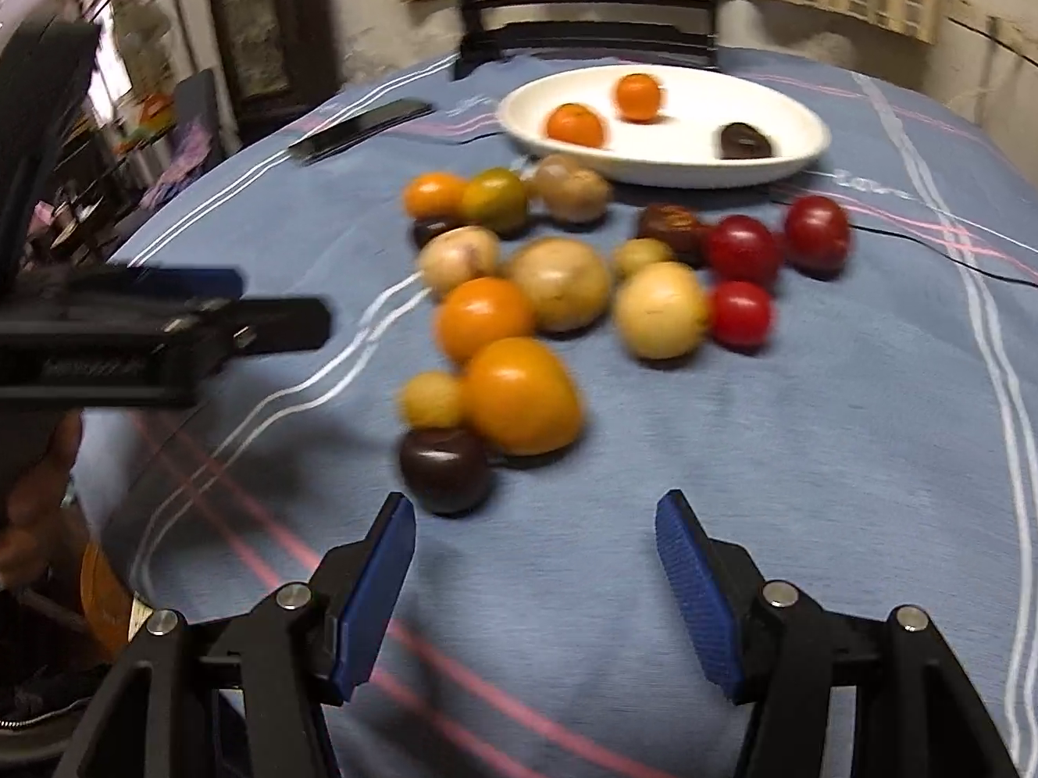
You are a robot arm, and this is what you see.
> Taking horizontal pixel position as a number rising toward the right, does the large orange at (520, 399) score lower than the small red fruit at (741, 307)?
yes
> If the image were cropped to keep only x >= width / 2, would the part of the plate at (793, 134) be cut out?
no
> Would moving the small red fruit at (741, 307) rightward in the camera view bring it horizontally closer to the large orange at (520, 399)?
no
